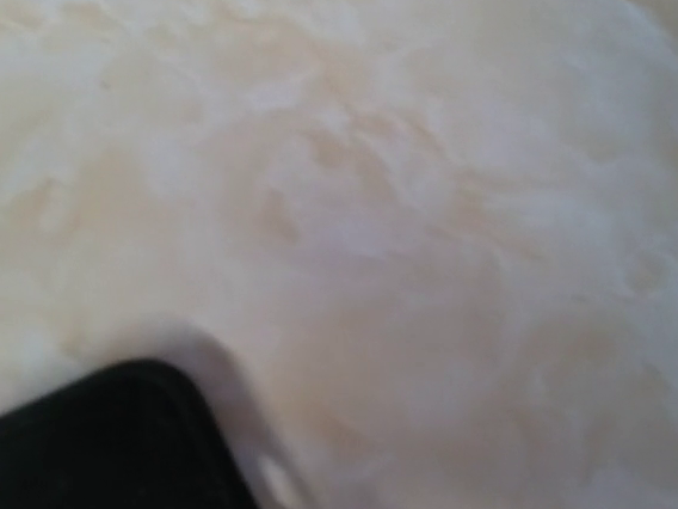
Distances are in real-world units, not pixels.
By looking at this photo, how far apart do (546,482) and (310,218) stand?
0.256ft

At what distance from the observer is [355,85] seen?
13.2cm

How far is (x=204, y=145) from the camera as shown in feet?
0.426

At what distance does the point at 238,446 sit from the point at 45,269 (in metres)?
0.057

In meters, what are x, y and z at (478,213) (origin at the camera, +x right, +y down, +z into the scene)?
(0.030, -0.009, 0.131)

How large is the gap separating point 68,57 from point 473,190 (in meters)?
0.097

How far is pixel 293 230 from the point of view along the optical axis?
12.9 centimetres

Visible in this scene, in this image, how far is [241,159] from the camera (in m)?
0.130

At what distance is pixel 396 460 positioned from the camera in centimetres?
12.6

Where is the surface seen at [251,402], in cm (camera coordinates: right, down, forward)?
(-1.8, 3.1, 12.5)

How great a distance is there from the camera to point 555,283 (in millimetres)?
130

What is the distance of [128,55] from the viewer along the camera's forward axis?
13.1cm

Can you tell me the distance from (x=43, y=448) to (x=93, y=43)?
0.299 feet

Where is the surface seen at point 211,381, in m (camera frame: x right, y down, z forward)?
(-0.027, 0.027, 0.126)

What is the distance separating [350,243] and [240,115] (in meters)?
0.037

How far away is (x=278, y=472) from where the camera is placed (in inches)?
4.90

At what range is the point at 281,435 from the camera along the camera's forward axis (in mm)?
125
